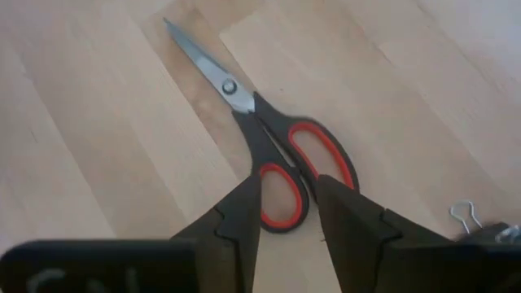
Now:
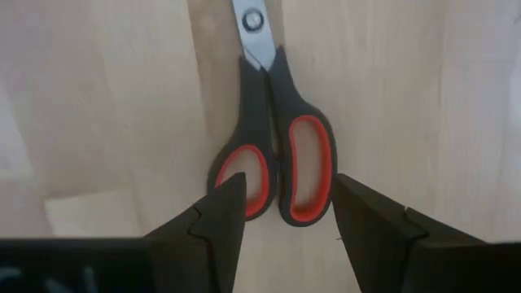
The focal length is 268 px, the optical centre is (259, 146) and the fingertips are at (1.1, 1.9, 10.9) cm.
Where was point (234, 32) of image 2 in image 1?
[221, 100]
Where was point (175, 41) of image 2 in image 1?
[188, 125]
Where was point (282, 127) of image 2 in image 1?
[285, 143]
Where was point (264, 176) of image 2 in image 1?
[293, 189]
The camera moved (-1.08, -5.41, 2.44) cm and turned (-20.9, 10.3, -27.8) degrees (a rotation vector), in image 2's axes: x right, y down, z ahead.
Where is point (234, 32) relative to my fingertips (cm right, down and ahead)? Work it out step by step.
In image 1: (221, 100)
Lens distortion: small
Without the rotation = (221, 100) rotated by (20.9, -10.3, 27.8) degrees = (220, -42)
Parallax in y = -42 - 32 = -74 px
Pixels from centre = -42 - 146 = -188 px
Depth = (focal length * move down - pixels from centre * move ahead) / parallax = (268 * (-5.41) - (-188) * 2.44) / (-74) = (-1449.88 - (-458.72)) / (-74) = -991.16 / (-74) = 13.4 cm
Right of the camera = (x - centre x) * depth / focal length = (234 - 259) * 13.4 / 268 = -1.2 cm
Down from the camera = (y - centre y) * depth / focal length = (32 - 146) * 13.4 / 268 = -5.7 cm
From the fingertips = (right, down, depth) - fingertips = (-1.2, -5.7, 13.4) - (1.1, 1.9, 10.9) = (-2.3, -7.6, 2.5) cm
Between the fingers? no
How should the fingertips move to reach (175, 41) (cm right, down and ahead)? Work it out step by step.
In image 1: (188, 125)
Lens distortion: small
Without the rotation = (188, 125) rotated by (20.9, -10.3, 27.8) degrees = (170, -35)
Parallax in y = -35 - 41 = -76 px
Pixels from centre = -35 - 146 = -181 px
Depth = (focal length * move down - pixels from centre * move ahead) / parallax = (268 * (-5.41) - (-181) * 2.44) / (-76) = (-1449.88 - (-441.64)) / (-76) = -1008.24 / (-76) = 13.3 cm
Right of the camera = (x - centre x) * depth / focal length = (175 - 259) * 13.3 / 268 = -4.2 cm
Down from the camera = (y - centre y) * depth / focal length = (41 - 146) * 13.3 / 268 = -5.2 cm
From the fingertips = (right, down, depth) - fingertips = (-4.2, -5.2, 13.3) - (1.1, 1.9, 10.9) = (-5.3, -7.1, 2.4) cm
Between the fingers? no
